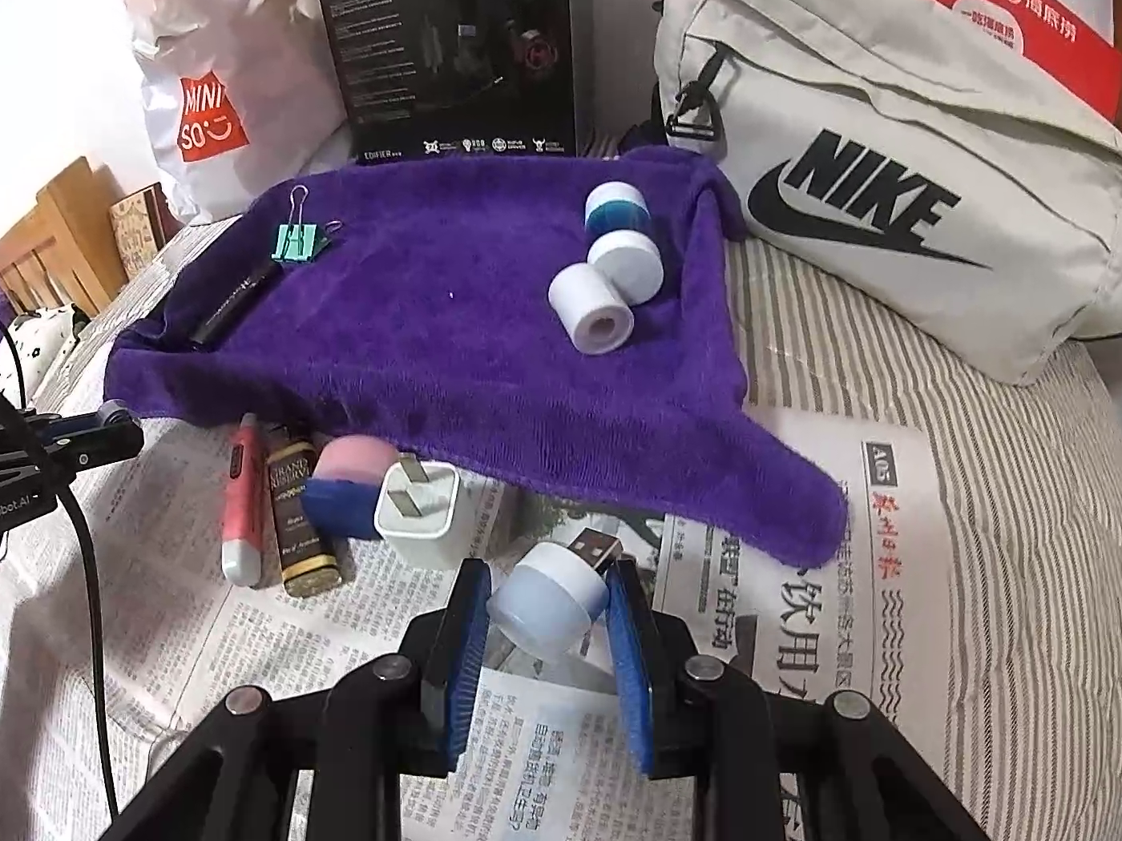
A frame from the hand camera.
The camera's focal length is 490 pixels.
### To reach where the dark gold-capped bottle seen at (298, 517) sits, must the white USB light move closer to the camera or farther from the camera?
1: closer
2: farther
2: farther

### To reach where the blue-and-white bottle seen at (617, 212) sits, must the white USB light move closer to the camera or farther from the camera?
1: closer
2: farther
2: farther

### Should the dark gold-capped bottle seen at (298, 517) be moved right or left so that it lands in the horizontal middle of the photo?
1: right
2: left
1: right

